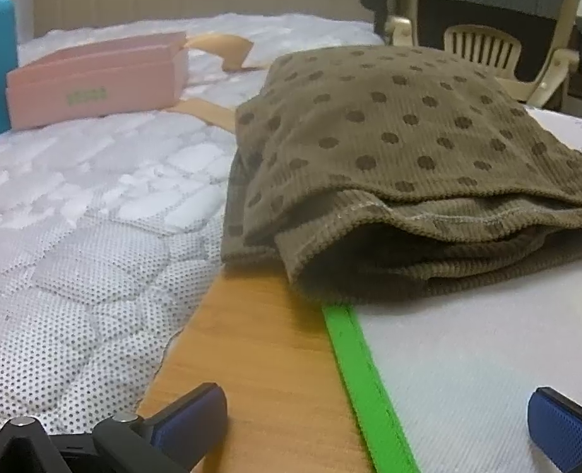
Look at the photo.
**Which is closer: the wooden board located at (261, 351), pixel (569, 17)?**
The wooden board located at (261, 351)

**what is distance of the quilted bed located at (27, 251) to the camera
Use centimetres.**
24.2 cm

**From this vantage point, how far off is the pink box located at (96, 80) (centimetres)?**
44.8 cm

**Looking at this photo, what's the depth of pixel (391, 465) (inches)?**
4.8 in

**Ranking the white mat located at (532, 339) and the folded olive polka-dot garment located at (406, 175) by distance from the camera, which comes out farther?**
The folded olive polka-dot garment

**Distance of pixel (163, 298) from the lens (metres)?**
0.216 m

